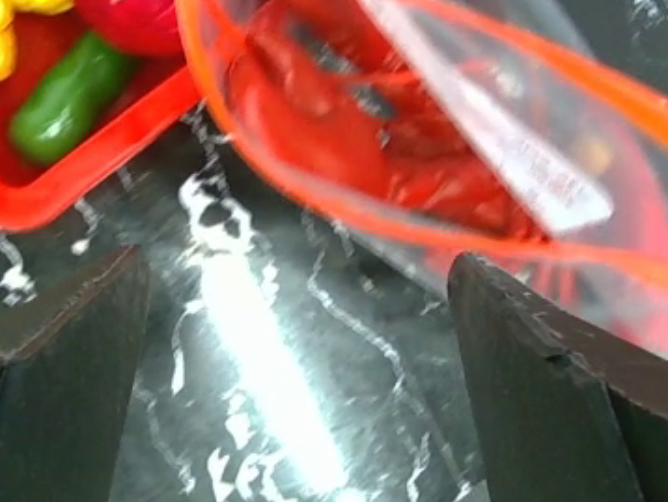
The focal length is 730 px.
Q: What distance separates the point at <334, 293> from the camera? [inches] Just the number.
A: 14.2
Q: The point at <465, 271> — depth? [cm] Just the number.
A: 14.5
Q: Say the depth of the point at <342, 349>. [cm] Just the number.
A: 36.1
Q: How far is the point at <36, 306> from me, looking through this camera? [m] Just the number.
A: 0.108
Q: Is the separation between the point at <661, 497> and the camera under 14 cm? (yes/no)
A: Yes
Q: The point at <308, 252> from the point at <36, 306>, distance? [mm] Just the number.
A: 250
